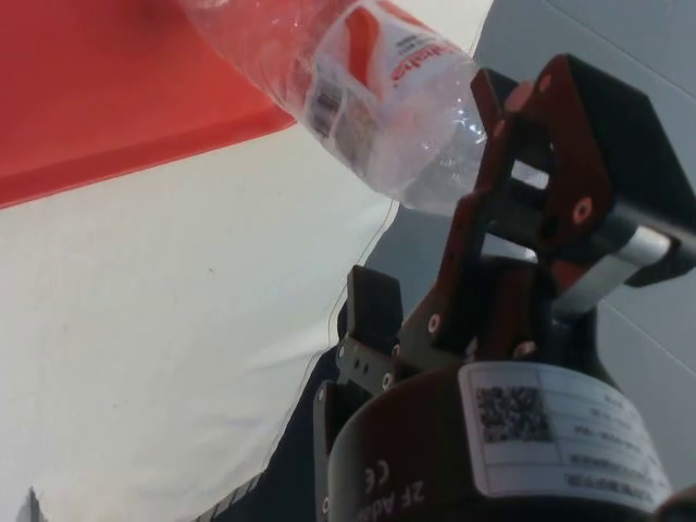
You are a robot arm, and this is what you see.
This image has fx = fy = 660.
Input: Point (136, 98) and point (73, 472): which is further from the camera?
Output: Point (73, 472)
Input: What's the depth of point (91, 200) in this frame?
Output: 0.406 m
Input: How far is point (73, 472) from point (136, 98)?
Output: 0.417 m
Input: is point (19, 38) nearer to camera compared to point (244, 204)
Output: Yes
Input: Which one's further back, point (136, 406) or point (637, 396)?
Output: Point (637, 396)
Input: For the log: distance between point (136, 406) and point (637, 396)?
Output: 0.983 m
